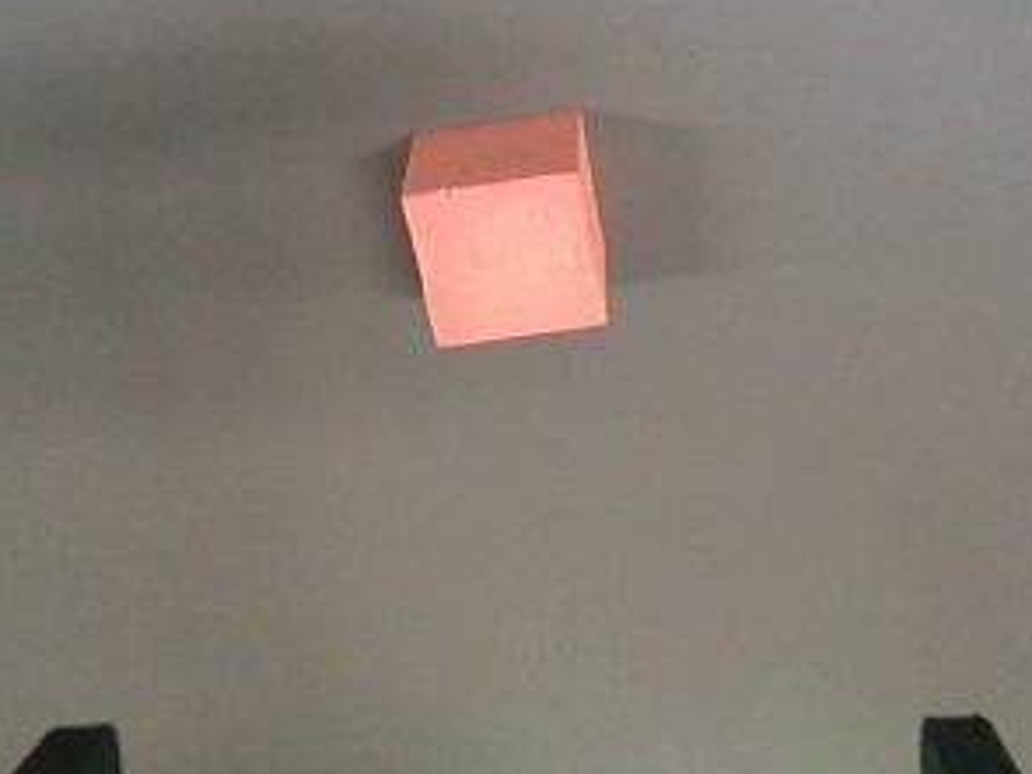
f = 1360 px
the small soft orange block seen at [502, 197] - width: 0.063 m
the small soft orange block seen at [502, 197] z-depth: 0.455 m
